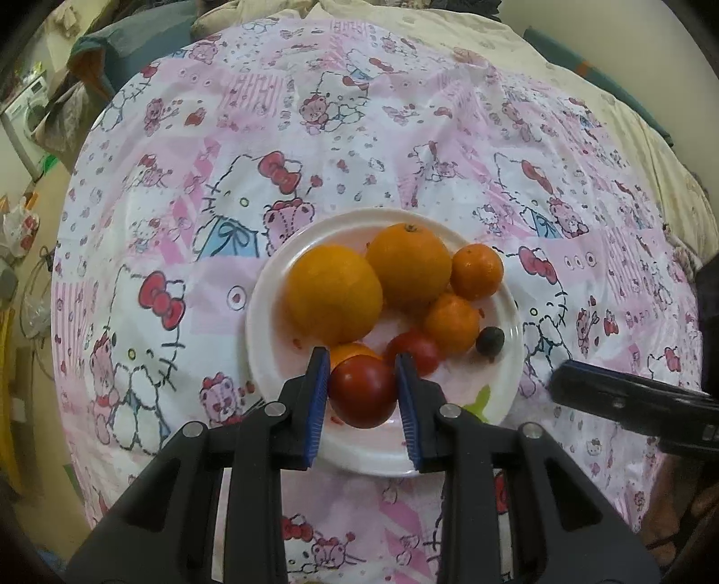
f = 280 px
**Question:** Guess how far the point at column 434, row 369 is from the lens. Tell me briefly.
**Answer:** The point at column 434, row 369 sits about 17.5cm away.

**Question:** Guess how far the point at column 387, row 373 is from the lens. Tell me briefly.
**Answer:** The point at column 387, row 373 sits about 11.2cm away.

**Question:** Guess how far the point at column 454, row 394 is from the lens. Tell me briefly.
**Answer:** The point at column 454, row 394 sits about 18.3cm away.

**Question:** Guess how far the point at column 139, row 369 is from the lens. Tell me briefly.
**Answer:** The point at column 139, row 369 sits about 13.7cm away.

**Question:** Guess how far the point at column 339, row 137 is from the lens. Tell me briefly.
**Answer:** The point at column 339, row 137 sits about 26.8cm away.

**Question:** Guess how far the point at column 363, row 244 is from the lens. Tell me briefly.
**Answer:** The point at column 363, row 244 sits about 22.0cm away.

